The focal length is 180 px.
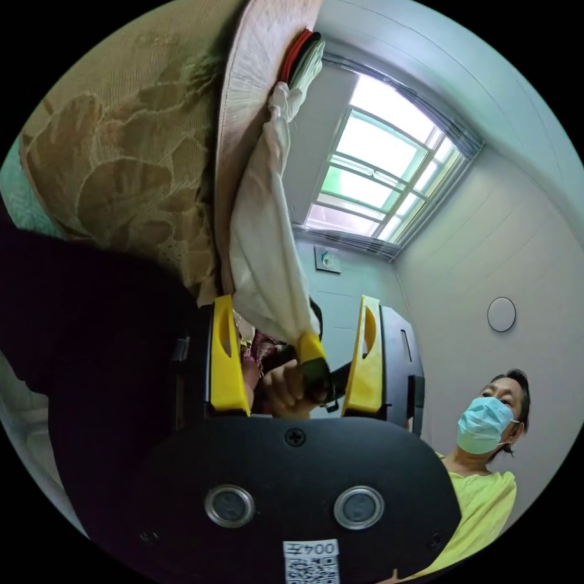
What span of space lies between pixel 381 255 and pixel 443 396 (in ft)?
9.567

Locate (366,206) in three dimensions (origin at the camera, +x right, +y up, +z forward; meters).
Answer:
(1.295, 1.515, 2.803)

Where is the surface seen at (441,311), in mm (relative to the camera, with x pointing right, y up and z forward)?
(2396, -284, 2290)

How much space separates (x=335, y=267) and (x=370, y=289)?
2.484 ft

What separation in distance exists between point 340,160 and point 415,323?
298.3cm

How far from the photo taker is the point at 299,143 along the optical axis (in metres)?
1.924

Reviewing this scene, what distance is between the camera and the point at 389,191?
2.511m

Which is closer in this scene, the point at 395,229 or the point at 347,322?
the point at 347,322

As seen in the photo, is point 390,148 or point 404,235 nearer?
point 390,148

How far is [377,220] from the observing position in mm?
3004

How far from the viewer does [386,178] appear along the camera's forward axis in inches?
89.27

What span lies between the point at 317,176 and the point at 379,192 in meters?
1.108

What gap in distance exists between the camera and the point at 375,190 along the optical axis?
2536 millimetres

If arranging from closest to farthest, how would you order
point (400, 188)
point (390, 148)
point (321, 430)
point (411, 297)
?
point (321, 430)
point (390, 148)
point (400, 188)
point (411, 297)

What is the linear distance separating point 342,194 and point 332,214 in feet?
1.426

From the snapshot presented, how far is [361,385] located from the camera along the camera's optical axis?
0.065m

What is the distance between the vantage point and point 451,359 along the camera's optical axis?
1.924 m

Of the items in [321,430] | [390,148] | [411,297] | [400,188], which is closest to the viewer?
[321,430]

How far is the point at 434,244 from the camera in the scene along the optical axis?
2528mm

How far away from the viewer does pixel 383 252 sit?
136.20 inches

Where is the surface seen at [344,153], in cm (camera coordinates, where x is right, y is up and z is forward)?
(73.5, 196.4, 205.9)

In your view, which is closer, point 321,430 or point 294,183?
point 321,430

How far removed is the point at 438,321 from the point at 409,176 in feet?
7.886
